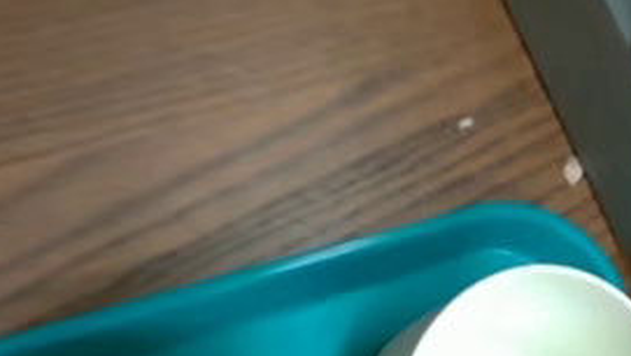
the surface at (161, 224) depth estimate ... 25.6 centimeters
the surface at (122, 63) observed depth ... 26.4 centimeters
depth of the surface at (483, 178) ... 27.4 centimeters
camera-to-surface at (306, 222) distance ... 26.2 centimeters
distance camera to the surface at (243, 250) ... 25.8 centimeters
